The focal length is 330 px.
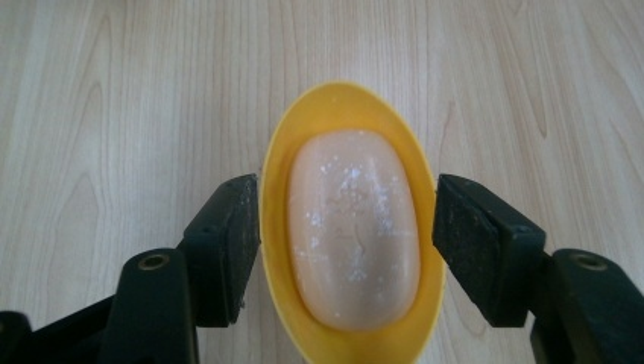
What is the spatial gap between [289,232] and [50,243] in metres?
0.14

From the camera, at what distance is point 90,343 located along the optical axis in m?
0.06

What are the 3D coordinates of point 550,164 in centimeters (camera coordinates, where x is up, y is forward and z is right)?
(1.0, 19.9, 13.9)

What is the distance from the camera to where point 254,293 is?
0.18 metres

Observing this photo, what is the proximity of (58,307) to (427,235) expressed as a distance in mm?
193

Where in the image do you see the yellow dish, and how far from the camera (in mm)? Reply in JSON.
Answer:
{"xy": [350, 99], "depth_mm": 152}

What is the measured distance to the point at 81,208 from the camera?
18.7cm

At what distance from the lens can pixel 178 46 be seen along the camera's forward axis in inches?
8.38

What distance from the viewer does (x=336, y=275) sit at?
0.14 metres

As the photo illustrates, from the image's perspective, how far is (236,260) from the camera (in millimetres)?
77

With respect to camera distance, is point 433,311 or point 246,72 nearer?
point 433,311

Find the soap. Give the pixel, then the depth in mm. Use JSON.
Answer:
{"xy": [353, 228], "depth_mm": 139}

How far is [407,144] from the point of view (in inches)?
6.05

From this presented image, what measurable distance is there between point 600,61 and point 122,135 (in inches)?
12.27

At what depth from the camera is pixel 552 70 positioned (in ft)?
0.71

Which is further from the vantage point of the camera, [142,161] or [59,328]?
[142,161]

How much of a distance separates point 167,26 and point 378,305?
0.21 metres

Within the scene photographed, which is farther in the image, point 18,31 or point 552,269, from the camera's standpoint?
point 18,31

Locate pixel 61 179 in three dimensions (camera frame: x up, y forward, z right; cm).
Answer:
(0.1, 19.1, -15.1)
